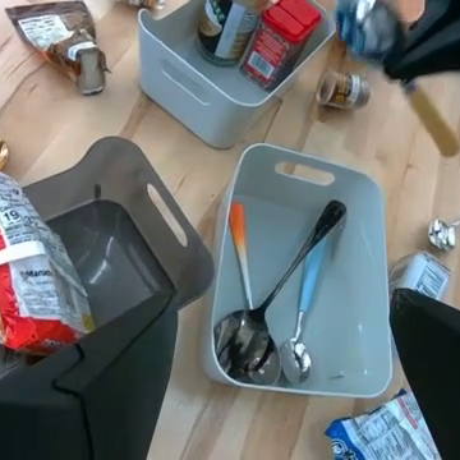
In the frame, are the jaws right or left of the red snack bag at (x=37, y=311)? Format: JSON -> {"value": "right"}
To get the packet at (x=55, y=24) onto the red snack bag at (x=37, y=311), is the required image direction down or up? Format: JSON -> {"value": "down"}
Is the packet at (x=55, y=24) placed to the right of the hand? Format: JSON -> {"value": false}
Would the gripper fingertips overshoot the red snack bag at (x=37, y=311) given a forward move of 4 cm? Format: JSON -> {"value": false}
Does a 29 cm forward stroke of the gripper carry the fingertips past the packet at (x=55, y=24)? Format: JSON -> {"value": false}
